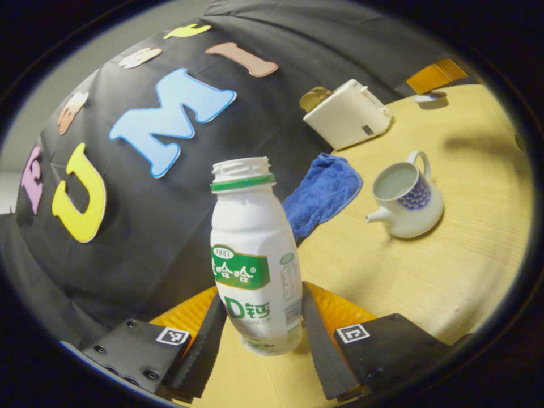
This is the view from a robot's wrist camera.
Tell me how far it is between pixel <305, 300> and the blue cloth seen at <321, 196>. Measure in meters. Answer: 0.383 m.
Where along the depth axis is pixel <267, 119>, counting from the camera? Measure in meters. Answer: 0.534 m.
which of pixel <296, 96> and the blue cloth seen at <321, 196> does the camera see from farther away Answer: Pixel <296, 96>.
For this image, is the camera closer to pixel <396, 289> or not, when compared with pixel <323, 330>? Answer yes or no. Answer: No.
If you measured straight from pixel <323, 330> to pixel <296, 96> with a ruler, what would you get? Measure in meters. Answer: 0.712 m.
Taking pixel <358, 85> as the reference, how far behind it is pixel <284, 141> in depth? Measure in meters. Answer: 0.220 m.
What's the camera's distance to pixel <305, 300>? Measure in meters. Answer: 0.110 m.
